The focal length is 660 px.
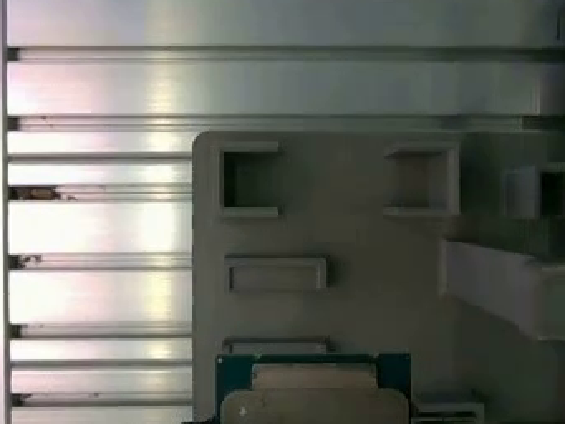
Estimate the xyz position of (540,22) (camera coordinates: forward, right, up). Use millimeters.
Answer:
(380, 151, 111)

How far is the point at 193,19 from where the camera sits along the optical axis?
37.2 centimetres

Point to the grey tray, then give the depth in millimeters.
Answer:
[376,290], 375 millimeters

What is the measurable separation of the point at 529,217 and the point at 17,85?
0.958ft

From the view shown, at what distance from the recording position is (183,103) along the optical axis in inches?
14.70

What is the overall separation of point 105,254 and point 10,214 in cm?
5.8

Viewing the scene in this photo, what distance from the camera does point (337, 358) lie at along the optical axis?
0.517 ft

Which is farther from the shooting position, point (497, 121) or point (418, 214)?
point (497, 121)

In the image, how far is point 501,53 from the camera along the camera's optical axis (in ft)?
1.252

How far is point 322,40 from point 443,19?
0.072m

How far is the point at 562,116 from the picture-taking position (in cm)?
38.3

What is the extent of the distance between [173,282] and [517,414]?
213 mm

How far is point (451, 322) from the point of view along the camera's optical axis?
37.8 centimetres

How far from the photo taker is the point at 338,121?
0.378 meters

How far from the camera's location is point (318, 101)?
37.7 cm

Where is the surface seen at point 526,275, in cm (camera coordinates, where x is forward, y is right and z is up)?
(24.4, 9.0, -2.4)

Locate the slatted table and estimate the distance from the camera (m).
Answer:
(246, 9), 0.373 m

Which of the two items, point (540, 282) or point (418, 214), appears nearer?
point (540, 282)

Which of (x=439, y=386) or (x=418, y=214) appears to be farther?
(x=439, y=386)
